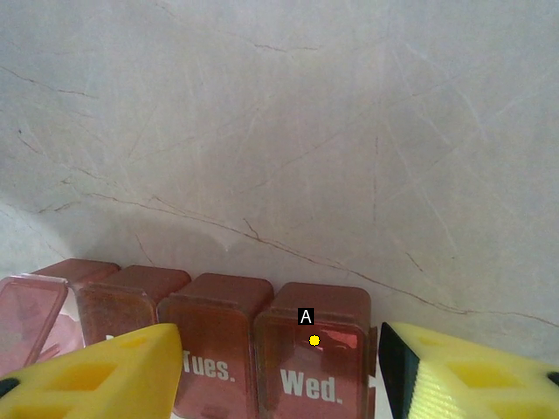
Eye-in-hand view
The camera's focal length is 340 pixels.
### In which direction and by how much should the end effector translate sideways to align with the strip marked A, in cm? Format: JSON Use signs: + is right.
{"right_cm": 0.8}

